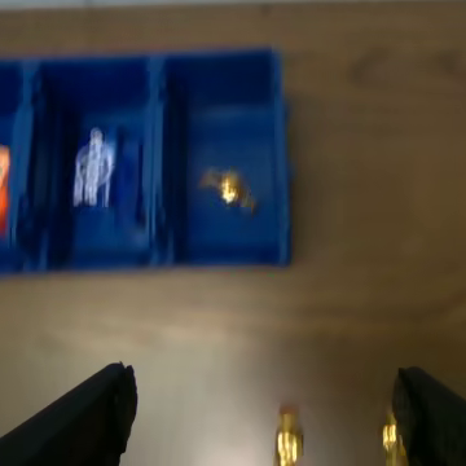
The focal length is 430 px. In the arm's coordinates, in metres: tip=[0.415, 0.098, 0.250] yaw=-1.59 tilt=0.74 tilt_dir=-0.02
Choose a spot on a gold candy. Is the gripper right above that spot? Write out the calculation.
Gold candy: pixel (221, 180)
Spot straight below the gripper: (271, 348)
Error right in the image ~ -0.049 m
Error up in the image ~ 0.148 m
Image right, in the arm's axes = (cos(yaw), sin(yaw)) = (cos(-1.59), sin(-1.59)) = (-0.019, -1.000)
Image up, in the arm's axes = (-sin(yaw), cos(yaw)) = (1.000, -0.019)
Move = error right * image right + error up * image up = -0.049 * (-0.019, -1.000) + 0.148 * (1.000, -0.019) = (0.149, 0.046) m
New position = tip + move = (0.415, 0.098) + (0.149, 0.046) = (0.564, 0.144) m
Length of the move = sqrt(0.149**2 + 0.046**2) = 0.156 m
Lined up (within 0.02 m)? 0.156 >= 0.02, so no
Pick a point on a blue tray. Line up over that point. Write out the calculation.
Blue tray: pixel (187, 108)
Spot straight below the gripper: (271, 348)
Error right in the image ~ -0.082 m
Error up in the image ~ 0.211 m
Image right, in the arm's axes = (cos(yaw), sin(yaw)) = (cos(-1.59), sin(-1.59)) = (-0.019, -1.000)
Image up, in the arm's axes = (-sin(yaw), cos(yaw)) = (1.000, -0.019)
Move = error right * image right + error up * image up = -0.082 * (-0.019, -1.000) + 0.211 * (1.000, -0.019) = (0.213, 0.078) m
New position = tip + move = (0.415, 0.098) + (0.213, 0.078) = (0.628, 0.176) m
Length of the move = sqrt(0.213**2 + 0.078**2) = 0.227 m
Already lined up (within 0.02 m)? 0.227 >= 0.02, so no
